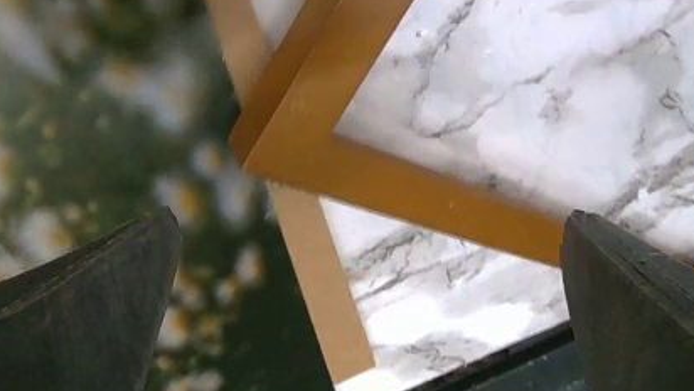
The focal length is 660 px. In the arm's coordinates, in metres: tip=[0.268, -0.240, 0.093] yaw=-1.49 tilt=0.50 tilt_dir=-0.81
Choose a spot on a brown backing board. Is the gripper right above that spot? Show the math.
Brown backing board: at (322, 280)
Spot straight below the gripper: (305, 118)
Error right in the image ~ 0.007 m
Error up in the image ~ -0.089 m
Image right, in the arm's axes = (cos(yaw), sin(yaw)) = (cos(-1.49), sin(-1.49)) = (0.081, -0.997)
Image up, in the arm's axes = (-sin(yaw), cos(yaw)) = (0.997, 0.081)
Move = error right * image right + error up * image up = 0.007 * (0.081, -0.997) + (-0.089) * (0.997, 0.081) = (-0.088, -0.014) m
Target = tip + move = (0.268, -0.240) + (-0.088, -0.014) = (0.180, -0.254) m
Length of the move = sqrt((-0.088)**2 + (-0.014)**2) = 0.089 m
Lined up (within 0.02 m)? 0.089 >= 0.02, so no
